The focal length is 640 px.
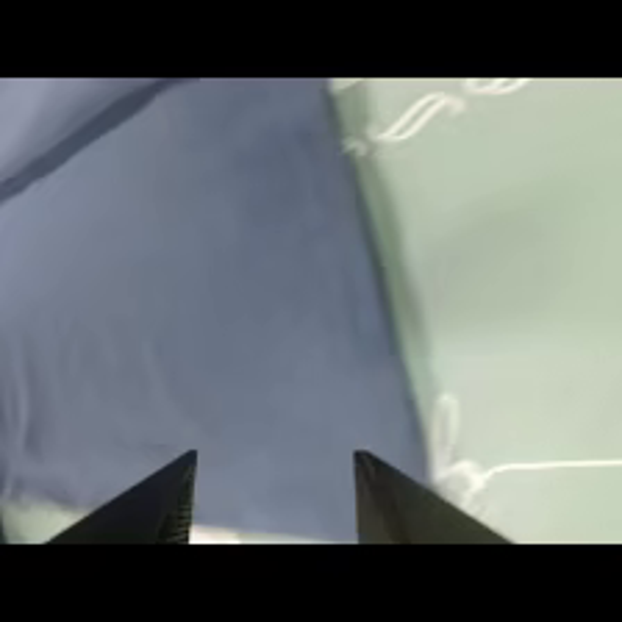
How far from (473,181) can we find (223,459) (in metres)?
0.181

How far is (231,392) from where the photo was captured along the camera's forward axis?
296 millimetres

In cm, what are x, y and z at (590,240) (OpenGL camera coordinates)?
(8.9, 3.0, -17.9)

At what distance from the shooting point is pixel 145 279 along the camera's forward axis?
0.314m

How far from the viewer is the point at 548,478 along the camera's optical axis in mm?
205

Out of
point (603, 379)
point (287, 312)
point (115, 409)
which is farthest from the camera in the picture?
point (115, 409)

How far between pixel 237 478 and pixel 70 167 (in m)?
0.180

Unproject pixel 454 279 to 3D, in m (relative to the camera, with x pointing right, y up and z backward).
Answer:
(0.060, 0.022, -0.208)

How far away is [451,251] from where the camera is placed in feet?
0.676

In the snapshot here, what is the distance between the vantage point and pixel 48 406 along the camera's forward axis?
42.0 centimetres

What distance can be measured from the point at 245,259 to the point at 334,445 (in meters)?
0.086

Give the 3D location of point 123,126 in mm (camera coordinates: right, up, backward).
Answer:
(-67, 101, -293)

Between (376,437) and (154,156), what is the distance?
15.7cm

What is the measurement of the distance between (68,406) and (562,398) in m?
0.301

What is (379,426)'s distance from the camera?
24.4 cm

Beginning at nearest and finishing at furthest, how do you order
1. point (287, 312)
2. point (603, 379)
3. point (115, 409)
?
point (603, 379)
point (287, 312)
point (115, 409)

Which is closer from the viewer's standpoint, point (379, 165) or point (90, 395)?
point (379, 165)

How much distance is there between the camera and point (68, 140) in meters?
0.324

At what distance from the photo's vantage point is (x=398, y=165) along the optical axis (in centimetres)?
21.0

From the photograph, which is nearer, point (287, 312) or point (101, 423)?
point (287, 312)

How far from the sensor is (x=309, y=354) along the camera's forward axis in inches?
10.13

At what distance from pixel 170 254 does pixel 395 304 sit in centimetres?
11.9

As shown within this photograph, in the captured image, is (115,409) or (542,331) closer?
(542,331)
